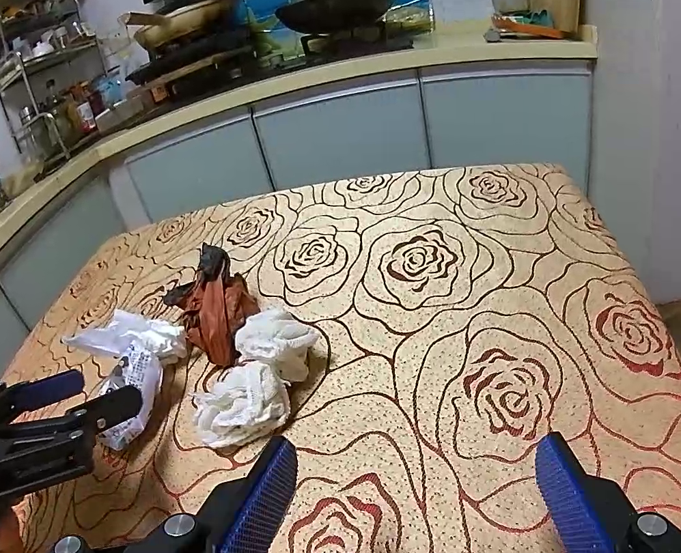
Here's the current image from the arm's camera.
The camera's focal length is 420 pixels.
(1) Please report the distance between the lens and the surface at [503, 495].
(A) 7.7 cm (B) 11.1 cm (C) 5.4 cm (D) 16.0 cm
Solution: (D)
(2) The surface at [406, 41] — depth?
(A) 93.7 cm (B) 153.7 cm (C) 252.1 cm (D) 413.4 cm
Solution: (A)
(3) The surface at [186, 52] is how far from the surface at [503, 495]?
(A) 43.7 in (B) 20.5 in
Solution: (A)
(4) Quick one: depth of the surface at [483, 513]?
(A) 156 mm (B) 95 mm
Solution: (A)
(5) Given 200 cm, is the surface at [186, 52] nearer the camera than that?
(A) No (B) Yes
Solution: (B)
